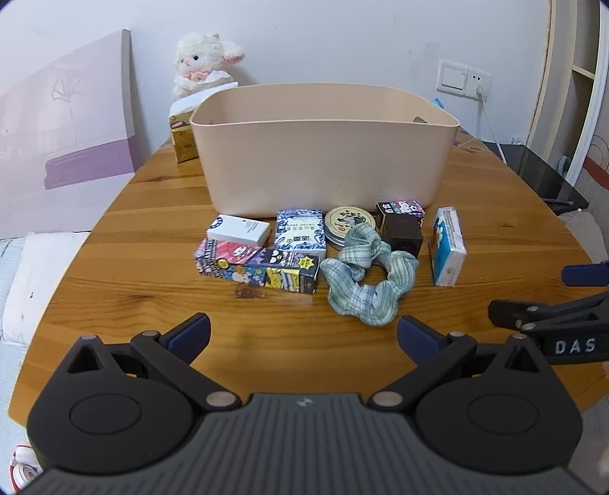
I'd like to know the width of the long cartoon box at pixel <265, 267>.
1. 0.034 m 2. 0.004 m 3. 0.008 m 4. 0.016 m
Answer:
1
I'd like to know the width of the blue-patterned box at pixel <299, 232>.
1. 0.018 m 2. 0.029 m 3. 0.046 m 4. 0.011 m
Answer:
3
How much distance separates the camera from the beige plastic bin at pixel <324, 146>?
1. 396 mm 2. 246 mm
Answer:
2
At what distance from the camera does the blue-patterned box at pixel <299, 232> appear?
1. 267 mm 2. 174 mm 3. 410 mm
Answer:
1
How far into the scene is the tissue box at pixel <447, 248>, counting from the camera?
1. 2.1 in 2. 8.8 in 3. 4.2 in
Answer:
2
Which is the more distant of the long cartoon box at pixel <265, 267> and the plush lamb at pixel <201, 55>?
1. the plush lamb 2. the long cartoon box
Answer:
1
